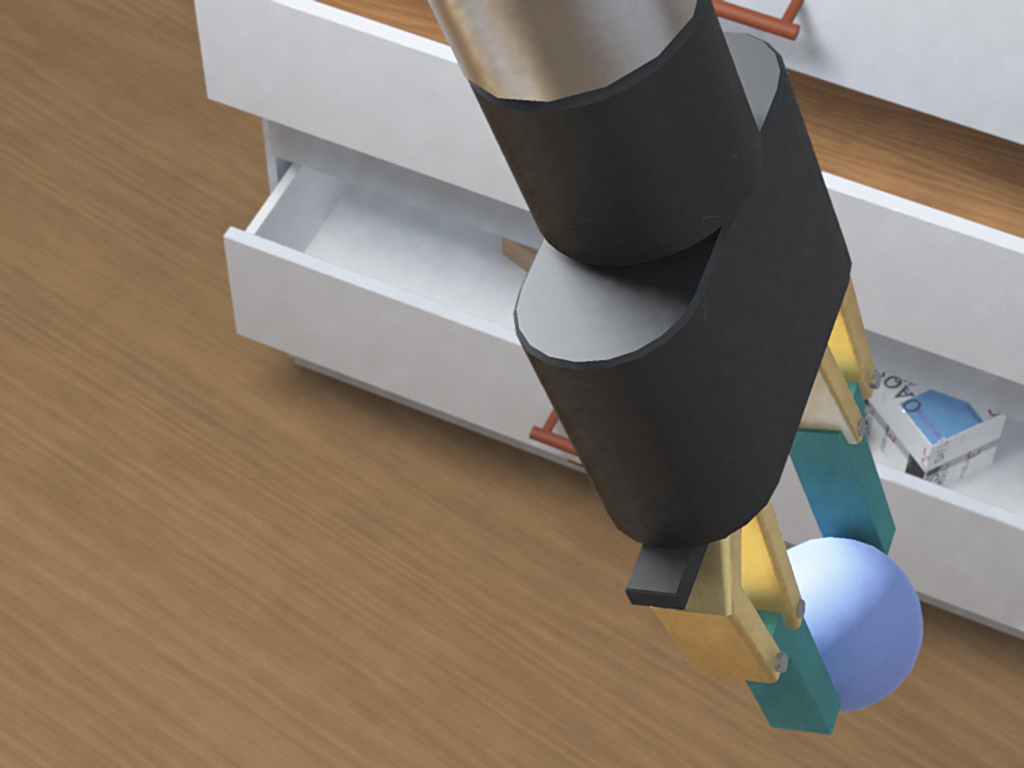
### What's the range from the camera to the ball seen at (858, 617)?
56.8 cm.

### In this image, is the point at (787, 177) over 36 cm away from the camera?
Yes.

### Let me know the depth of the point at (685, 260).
46.2 cm.

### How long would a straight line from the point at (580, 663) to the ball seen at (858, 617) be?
138.6 cm.

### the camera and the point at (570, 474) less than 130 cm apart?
No.

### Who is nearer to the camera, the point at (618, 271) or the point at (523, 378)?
The point at (618, 271).

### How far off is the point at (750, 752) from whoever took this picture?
189.4 cm.

